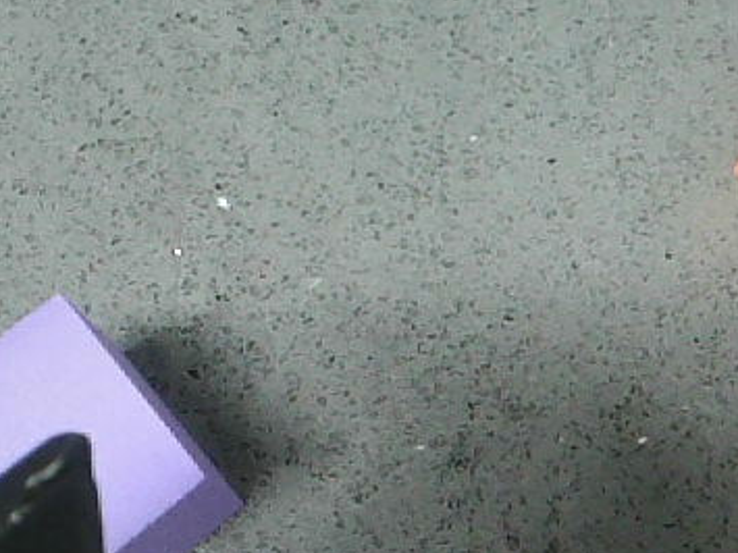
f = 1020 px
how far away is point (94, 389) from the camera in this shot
Roughly 9.9 in
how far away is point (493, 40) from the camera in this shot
Roughly 13.6 in
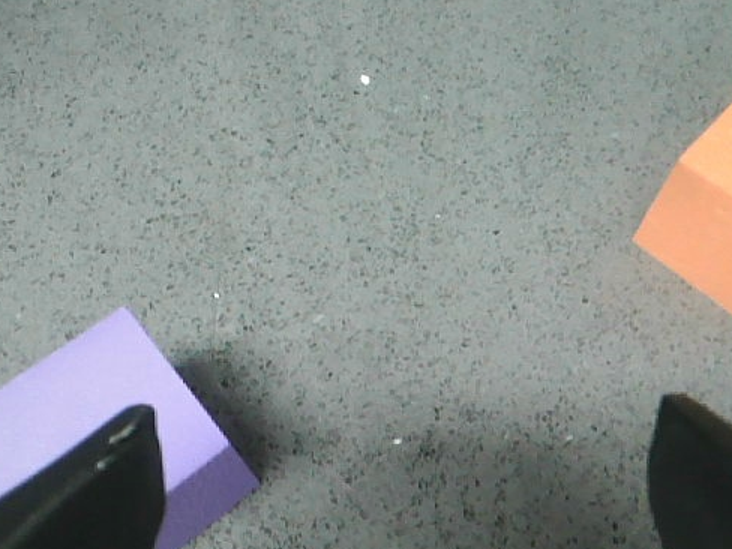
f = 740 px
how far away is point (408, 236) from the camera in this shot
Roughly 12.7 in
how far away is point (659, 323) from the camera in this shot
Roughly 11.9 in
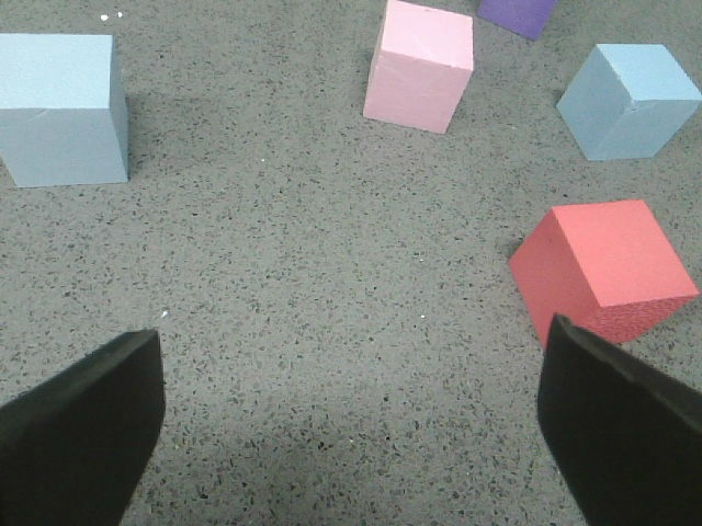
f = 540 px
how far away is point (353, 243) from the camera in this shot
Roughly 13.0 in
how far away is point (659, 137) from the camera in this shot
Roughly 15.7 in
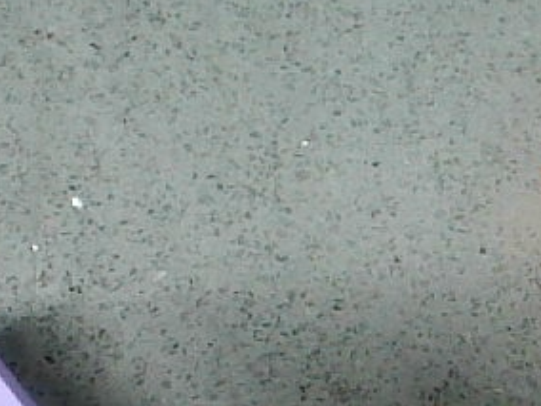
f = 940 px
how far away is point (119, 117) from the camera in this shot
Roughly 13.5 in
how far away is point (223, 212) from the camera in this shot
Roughly 13.0 in
